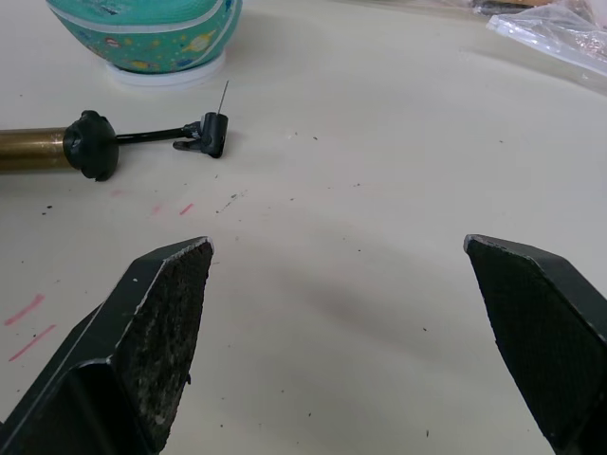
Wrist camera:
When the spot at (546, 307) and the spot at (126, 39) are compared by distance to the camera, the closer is the spot at (546, 307).
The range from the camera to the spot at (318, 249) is 21.1 centimeters.
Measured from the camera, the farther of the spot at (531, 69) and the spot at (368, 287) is the spot at (531, 69).
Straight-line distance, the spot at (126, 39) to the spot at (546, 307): 32.3 centimeters.
